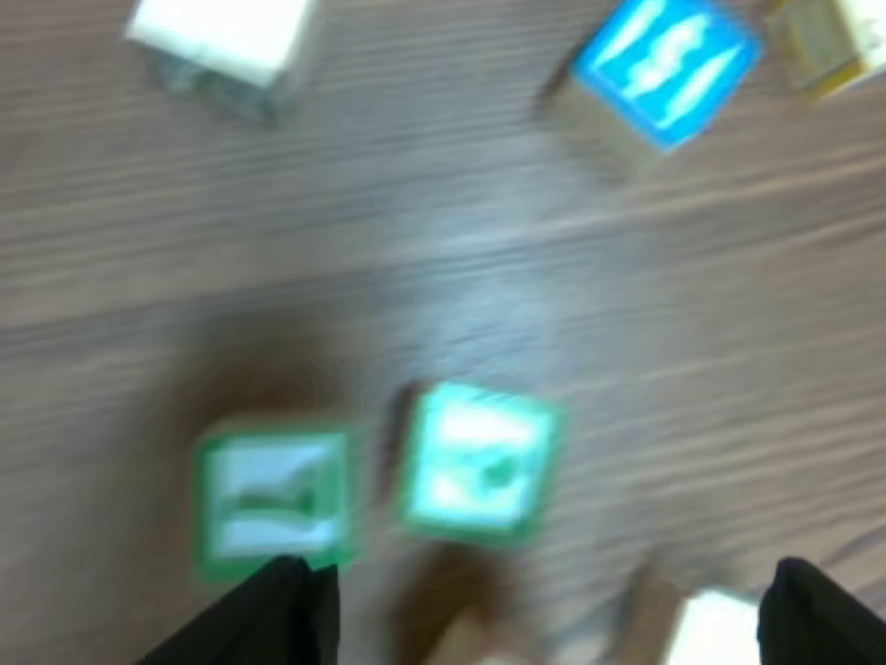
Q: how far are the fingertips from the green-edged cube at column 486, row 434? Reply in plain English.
The distance separating the green-edged cube at column 486, row 434 from the fingertips is 2.6 inches.

